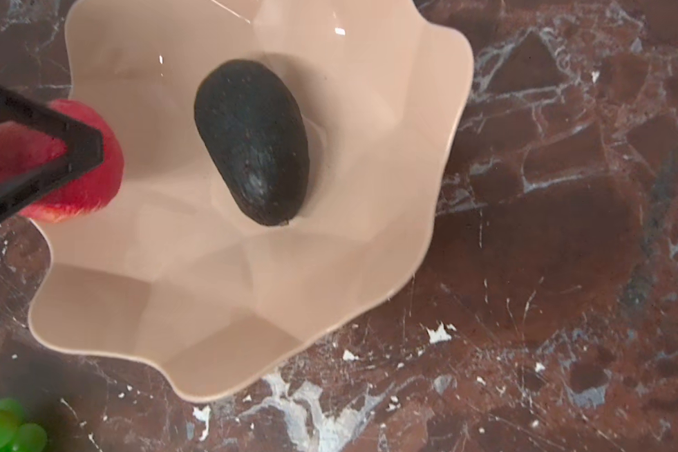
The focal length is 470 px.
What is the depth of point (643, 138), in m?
0.256
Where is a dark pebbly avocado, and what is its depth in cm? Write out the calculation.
Position in the image: (249, 115)
Opposite edges: (220, 65), (297, 213)
Size in the image = sqrt((297 - 220)^2 + (213 - 65)^2) = 167 px
Real size ≈ 8.7 cm
Depth = focal length * real size / size in the image = 470 * 8.7 / 167 = 24.5 cm
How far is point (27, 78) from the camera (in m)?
0.370
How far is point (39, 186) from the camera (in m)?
0.190
